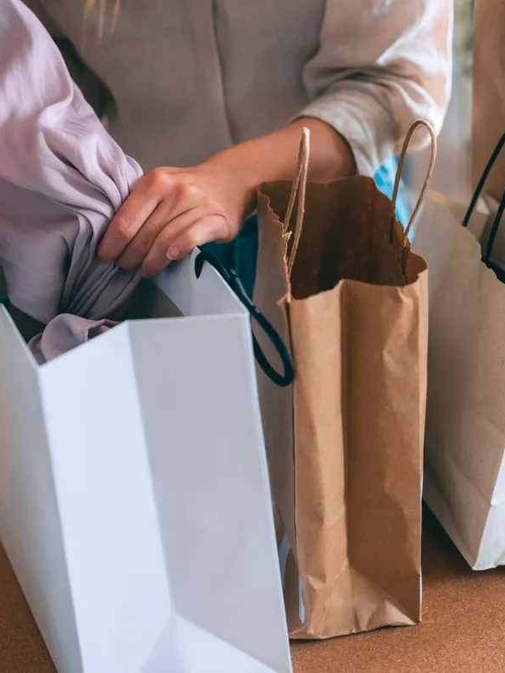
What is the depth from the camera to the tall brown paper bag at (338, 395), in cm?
52.4
